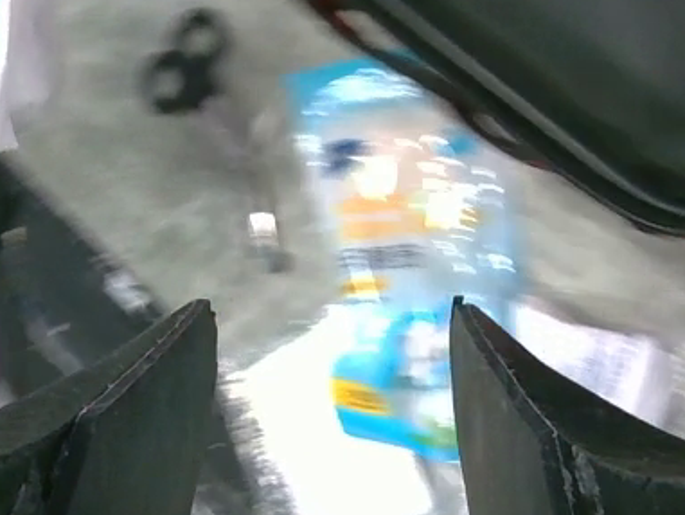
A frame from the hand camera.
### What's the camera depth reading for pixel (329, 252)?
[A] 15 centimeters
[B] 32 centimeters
[B]

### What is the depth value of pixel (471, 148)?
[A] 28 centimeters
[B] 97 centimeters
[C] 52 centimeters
[A]

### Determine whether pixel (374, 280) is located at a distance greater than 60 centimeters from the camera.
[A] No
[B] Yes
[A]

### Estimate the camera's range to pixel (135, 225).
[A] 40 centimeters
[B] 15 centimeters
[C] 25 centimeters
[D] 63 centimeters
[A]

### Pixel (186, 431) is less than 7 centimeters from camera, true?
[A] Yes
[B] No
[B]

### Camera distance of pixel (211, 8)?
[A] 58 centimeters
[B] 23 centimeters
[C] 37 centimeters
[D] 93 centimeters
[C]

